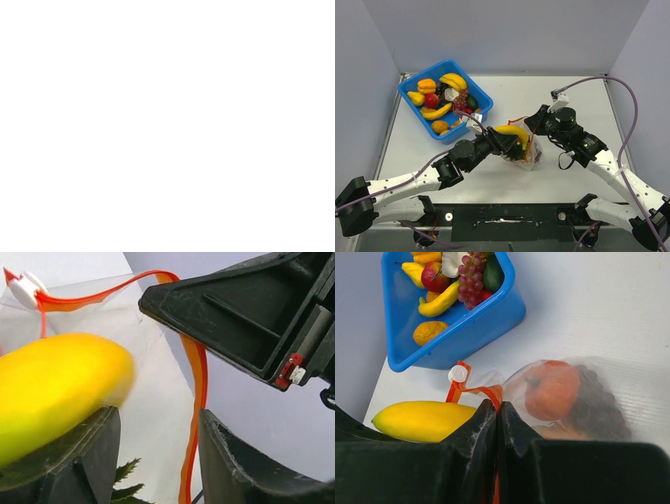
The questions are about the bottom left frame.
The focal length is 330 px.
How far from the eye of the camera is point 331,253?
0.17m

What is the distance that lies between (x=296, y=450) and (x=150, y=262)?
54.1 cm

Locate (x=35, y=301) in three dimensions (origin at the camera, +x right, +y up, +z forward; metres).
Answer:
(-0.060, 0.034, 0.148)

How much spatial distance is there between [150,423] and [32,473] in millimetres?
497

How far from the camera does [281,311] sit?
0.18 meters

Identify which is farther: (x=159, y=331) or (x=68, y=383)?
(x=159, y=331)

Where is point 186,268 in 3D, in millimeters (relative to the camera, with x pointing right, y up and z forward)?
(42, 242, 734)

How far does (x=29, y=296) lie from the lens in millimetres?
146

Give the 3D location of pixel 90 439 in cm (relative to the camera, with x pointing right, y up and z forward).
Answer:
(-2.4, -1.9, 10.1)

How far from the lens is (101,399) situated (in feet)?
0.52

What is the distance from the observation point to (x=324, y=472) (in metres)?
0.71

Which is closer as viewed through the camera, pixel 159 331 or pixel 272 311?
pixel 272 311

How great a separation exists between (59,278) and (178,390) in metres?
0.31

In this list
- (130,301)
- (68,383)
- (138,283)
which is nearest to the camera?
(68,383)

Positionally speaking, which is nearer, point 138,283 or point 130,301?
point 130,301

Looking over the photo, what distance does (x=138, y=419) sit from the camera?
546 millimetres

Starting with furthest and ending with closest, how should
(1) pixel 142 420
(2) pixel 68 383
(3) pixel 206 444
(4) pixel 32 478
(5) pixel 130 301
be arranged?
(5) pixel 130 301
(1) pixel 142 420
(2) pixel 68 383
(3) pixel 206 444
(4) pixel 32 478

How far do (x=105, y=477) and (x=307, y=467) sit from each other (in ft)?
2.32

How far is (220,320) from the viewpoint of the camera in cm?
18.5

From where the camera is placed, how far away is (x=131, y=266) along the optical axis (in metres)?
0.79

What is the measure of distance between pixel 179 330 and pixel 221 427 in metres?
0.08

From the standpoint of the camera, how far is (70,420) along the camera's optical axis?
0.472 feet

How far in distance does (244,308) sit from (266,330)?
0.02m
